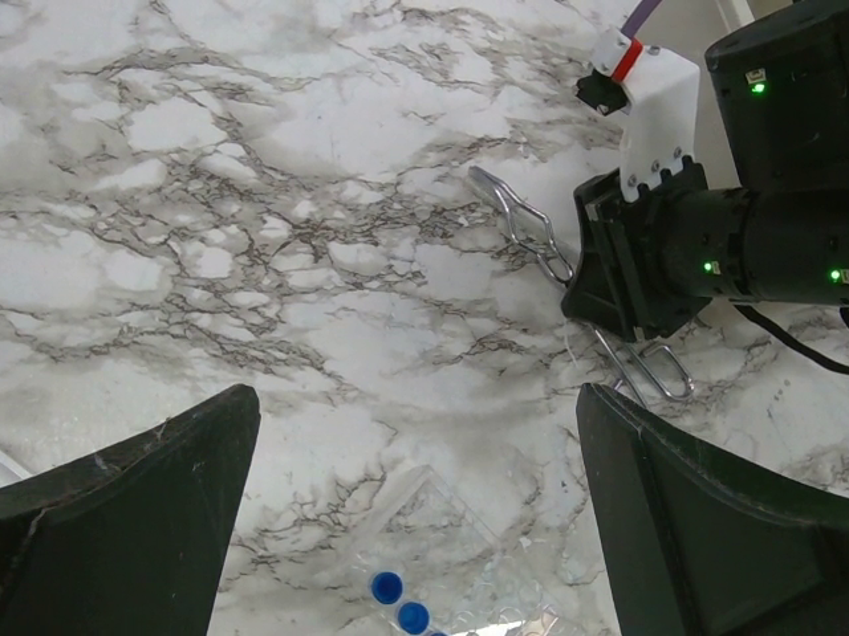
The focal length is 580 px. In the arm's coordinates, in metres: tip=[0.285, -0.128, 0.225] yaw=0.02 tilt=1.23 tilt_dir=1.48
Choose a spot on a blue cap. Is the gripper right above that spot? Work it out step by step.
Blue cap: at (409, 610)
Where the gripper would land: (327, 471)
Error right in the image ≈ 0.031 m
Error up in the image ≈ -0.068 m
Image right, in the arm's axes = (cos(yaw), sin(yaw)) = (cos(0.02), sin(0.02)) = (1.000, 0.020)
Image up, in the arm's axes = (-sin(yaw), cos(yaw)) = (-0.020, 1.000)
Move = error right * image right + error up * image up = 0.031 * (1.000, 0.020) + (-0.068) * (-0.020, 1.000) = (0.032, -0.067) m
Target = tip + move = (0.285, -0.128) + (0.032, -0.067) = (0.317, -0.195) m
Length of the move = sqrt(0.032^2 + (-0.067)^2) = 0.074 m
Lined up (within 0.02 m)? 0.074 >= 0.02, so no
